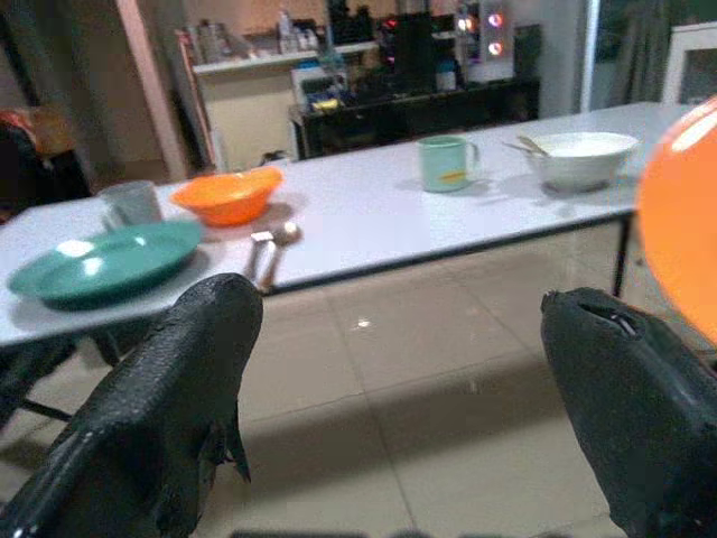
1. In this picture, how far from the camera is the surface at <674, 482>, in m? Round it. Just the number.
0.06
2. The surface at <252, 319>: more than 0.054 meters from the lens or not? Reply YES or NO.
YES
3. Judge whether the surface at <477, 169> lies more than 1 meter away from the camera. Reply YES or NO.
NO
